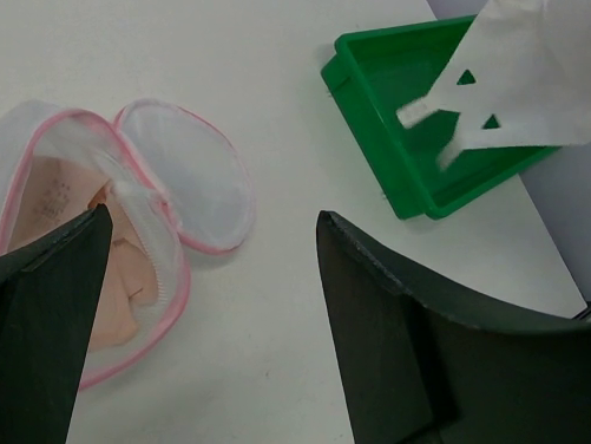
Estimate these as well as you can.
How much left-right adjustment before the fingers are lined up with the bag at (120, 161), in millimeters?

79 millimeters left, roughly.

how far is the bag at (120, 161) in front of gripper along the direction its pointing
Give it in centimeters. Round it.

Close to 14 centimeters.

